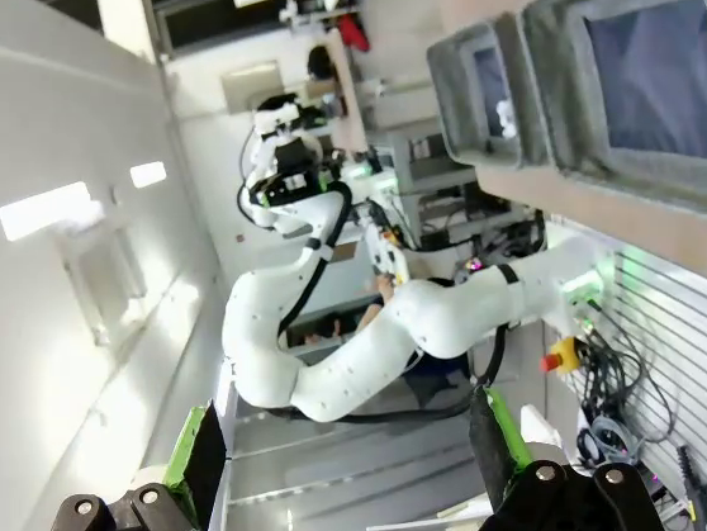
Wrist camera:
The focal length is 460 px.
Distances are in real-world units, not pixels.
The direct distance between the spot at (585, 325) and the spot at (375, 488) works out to 352 centimeters.
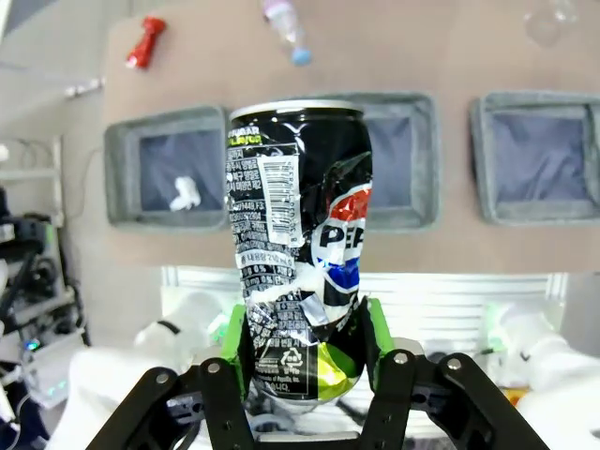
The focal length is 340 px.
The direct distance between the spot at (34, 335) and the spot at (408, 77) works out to 252 centimeters.
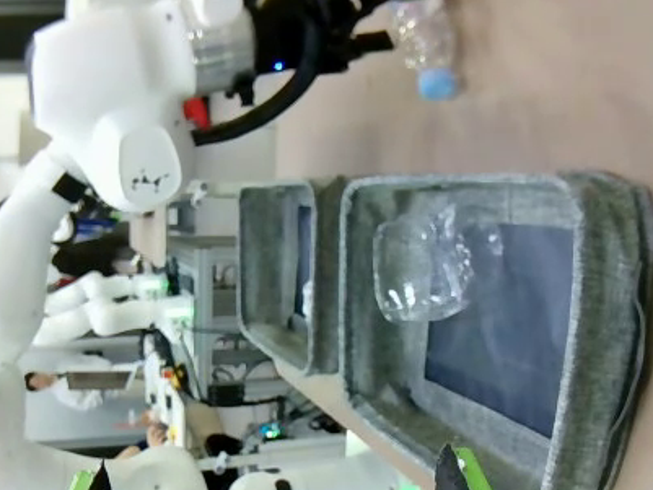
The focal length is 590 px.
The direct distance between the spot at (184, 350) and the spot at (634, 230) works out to 212 centimeters.
